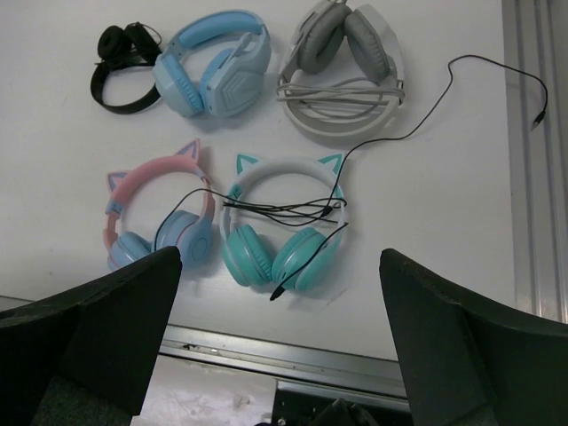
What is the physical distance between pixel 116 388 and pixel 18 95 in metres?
0.834

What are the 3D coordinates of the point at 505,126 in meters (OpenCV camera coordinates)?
(0.319, -0.125, 0.514)

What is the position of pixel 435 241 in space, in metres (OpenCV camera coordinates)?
(0.198, 0.043, 0.479)

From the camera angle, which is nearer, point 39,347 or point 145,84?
point 39,347

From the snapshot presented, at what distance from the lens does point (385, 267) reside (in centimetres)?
14.0

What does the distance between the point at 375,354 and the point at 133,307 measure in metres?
0.409

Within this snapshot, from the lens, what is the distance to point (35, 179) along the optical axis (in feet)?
2.054

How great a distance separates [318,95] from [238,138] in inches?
5.82

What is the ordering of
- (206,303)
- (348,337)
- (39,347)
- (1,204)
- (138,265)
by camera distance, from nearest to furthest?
(39,347) < (138,265) < (348,337) < (206,303) < (1,204)

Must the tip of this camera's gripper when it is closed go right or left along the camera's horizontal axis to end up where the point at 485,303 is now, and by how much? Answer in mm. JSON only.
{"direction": "right", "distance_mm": 55}

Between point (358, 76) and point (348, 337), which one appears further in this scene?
point (358, 76)

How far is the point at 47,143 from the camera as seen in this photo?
647mm

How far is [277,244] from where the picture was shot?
1.671 feet

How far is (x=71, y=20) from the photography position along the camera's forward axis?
2.429ft

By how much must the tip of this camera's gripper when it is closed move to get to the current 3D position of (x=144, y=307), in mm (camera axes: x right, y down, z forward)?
(-43, 13, -35)

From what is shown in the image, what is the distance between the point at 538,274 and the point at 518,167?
0.152 metres

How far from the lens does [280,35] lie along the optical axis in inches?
24.94

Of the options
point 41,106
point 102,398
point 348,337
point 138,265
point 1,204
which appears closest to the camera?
point 102,398

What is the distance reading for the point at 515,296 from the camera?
0.444 m

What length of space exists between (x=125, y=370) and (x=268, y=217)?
1.392 feet

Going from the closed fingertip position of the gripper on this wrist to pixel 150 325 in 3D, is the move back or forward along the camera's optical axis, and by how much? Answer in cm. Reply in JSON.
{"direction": "back", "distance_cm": 3.0}

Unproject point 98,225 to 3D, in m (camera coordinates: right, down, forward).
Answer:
(-0.322, 0.026, 0.576)

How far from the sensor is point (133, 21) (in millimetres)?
709

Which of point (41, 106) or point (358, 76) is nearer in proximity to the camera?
point (358, 76)

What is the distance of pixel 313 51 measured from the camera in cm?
53.2

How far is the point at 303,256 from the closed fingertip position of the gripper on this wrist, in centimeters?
27.6

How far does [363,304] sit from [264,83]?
40.1 cm
